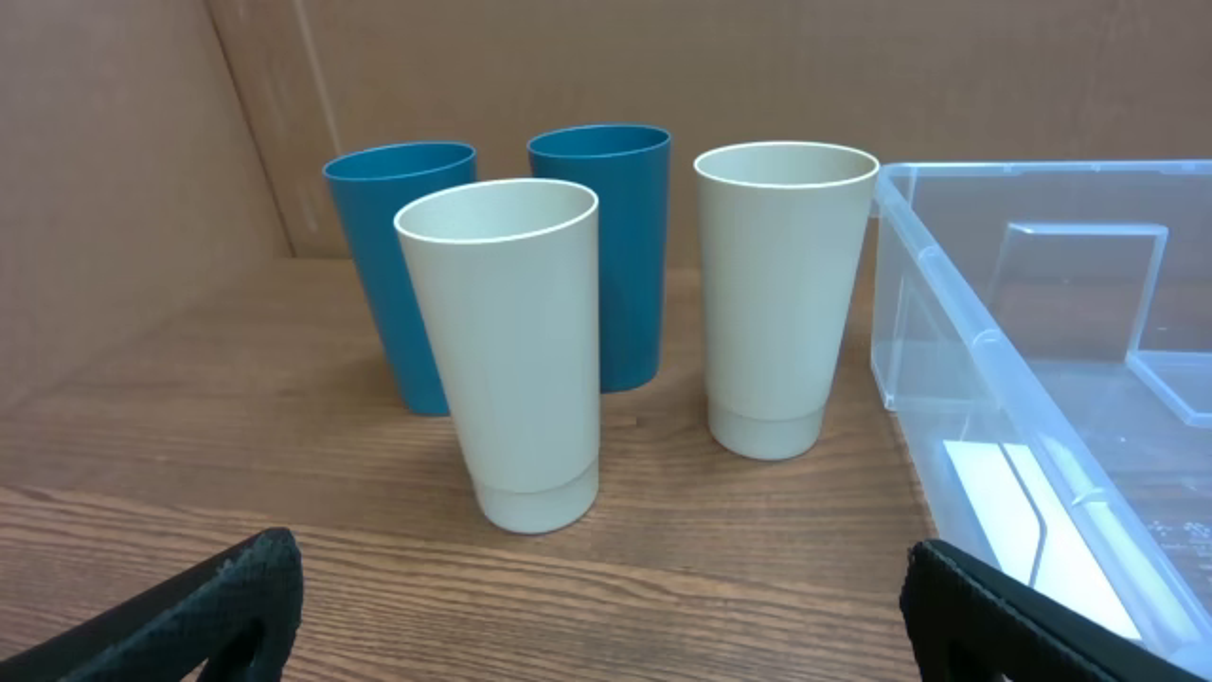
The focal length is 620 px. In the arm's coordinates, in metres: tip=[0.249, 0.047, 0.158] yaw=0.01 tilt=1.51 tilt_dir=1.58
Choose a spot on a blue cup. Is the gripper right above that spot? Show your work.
Blue cup: pixel (608, 158)
Going straight down, the gripper lands: below the picture
Error right in the picture ≈ 0.000 m
Error up in the picture ≈ 0.286 m
Picture right, in the arm's axes = (cos(yaw), sin(yaw)) = (cos(0.01), sin(0.01)) = (1.000, 0.010)
Picture up, in the arm's axes = (-sin(yaw), cos(yaw)) = (-0.010, 1.000)
Move = error right * picture right + error up * picture up = 0.000 * (1.000, 0.010) + 0.286 * (-0.010, 1.000) = (-0.003, 0.286) m
Goal = tip + move = (0.249, 0.047) + (-0.003, 0.286) = (0.246, 0.333) m
Length of the move = sqrt((-0.003)^2 + 0.286^2) = 0.286 m
Lined up (within 0.02 m)? 0.286 >= 0.02, so no
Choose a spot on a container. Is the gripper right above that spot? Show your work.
Container: pixel (1042, 324)
Going straight down, the gripper lands: below the picture
Error right in the picture ≈ 0.277 m
Error up in the picture ≈ 0.286 m
Picture right, in the arm's axes = (cos(yaw), sin(yaw)) = (cos(0.01), sin(0.01)) = (1.000, 0.010)
Picture up, in the arm's axes = (-sin(yaw), cos(yaw)) = (-0.010, 1.000)
Move = error right * picture right + error up * picture up = 0.277 * (1.000, 0.010) + 0.286 * (-0.010, 1.000) = (0.274, 0.289) m
Goal = tip + move = (0.249, 0.047) + (0.274, 0.289) = (0.523, 0.336) m
Length of the move = sqrt(0.274^2 + 0.289^2) = 0.398 m
Lined up (within 0.02 m)? 0.398 >= 0.02, so no
